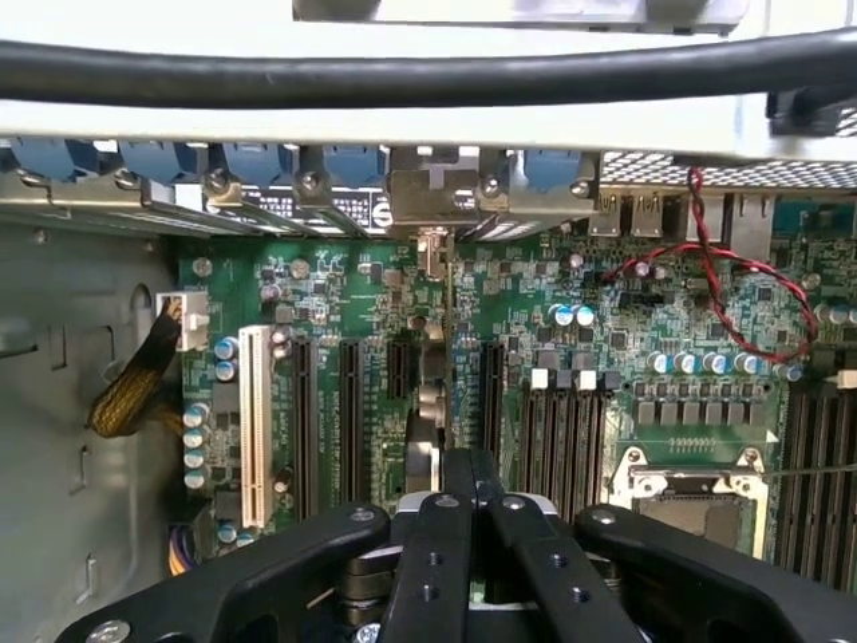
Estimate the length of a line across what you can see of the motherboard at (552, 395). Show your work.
Actual size ≈ 29.6 cm
Endpoints: (184, 395), (845, 395)
Apparent size = 845 - 184 = 661 px
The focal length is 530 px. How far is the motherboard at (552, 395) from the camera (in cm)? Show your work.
Distance = focal length * actual size / apparent size = 530 * 29.6 / 661 = 23.7 cm
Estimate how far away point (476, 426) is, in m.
0.237
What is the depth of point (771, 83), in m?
0.068
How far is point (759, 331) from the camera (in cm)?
23.7
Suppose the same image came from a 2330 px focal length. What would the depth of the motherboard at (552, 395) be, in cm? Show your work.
Distance = focal length * actual size / apparent size = 2330 * 29.6 / 661 = 104.3 cm
